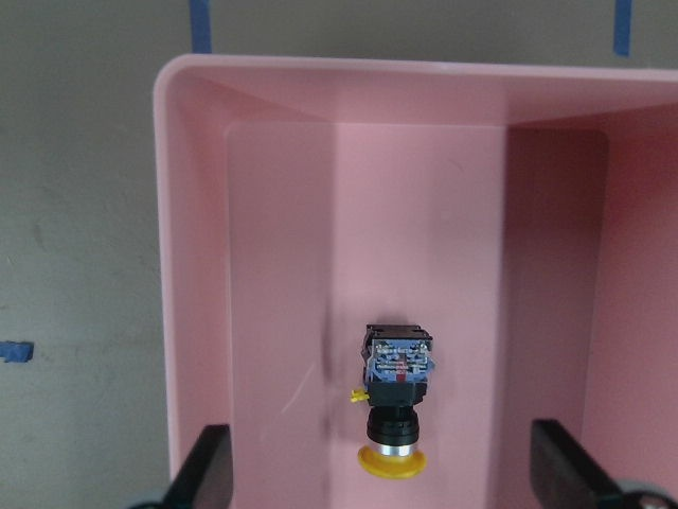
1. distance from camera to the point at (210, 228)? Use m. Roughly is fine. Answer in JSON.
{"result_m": 0.23}
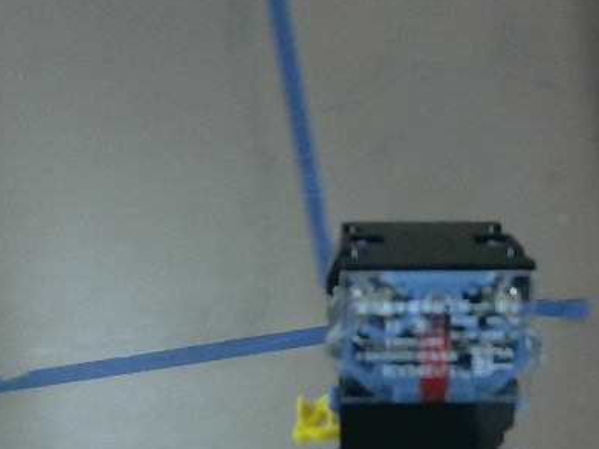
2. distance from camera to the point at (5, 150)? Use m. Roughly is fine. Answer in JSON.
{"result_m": 0.38}
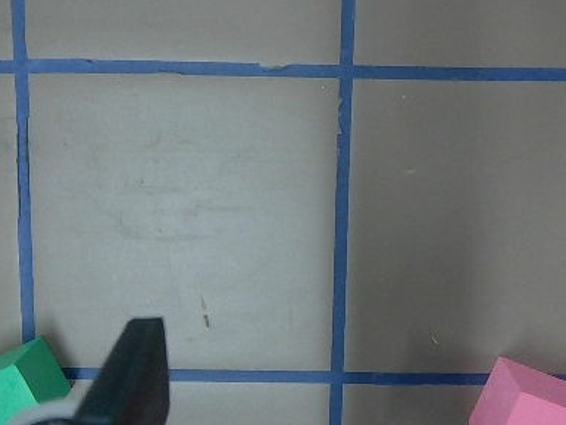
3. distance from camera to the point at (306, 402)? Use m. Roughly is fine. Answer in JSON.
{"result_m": 0.55}
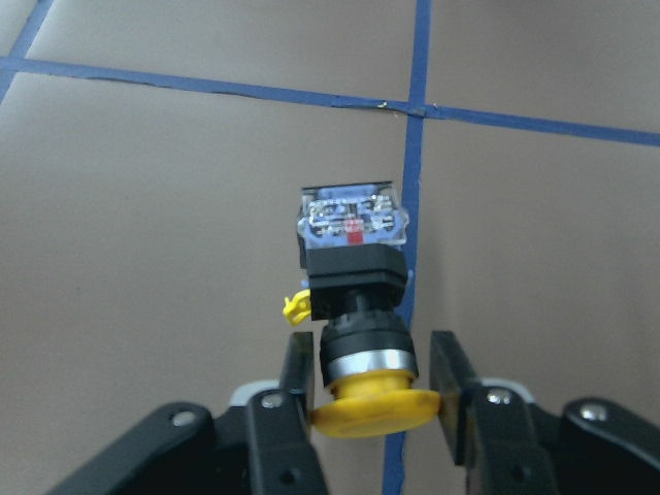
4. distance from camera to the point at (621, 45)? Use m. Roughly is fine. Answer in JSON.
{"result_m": 0.32}
